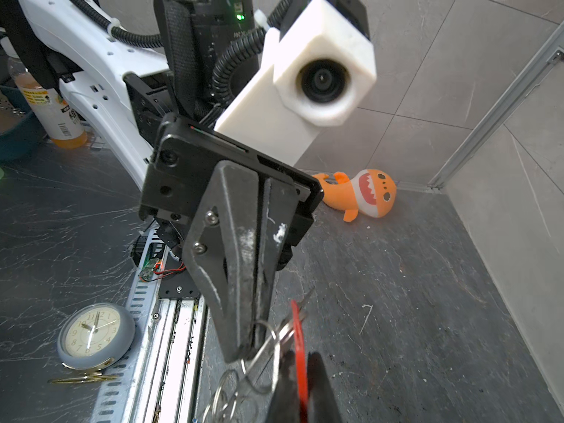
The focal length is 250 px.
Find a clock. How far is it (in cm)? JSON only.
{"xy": [96, 337], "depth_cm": 35.4}
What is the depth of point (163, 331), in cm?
41.9
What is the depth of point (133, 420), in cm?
35.0
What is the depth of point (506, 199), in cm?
66.9
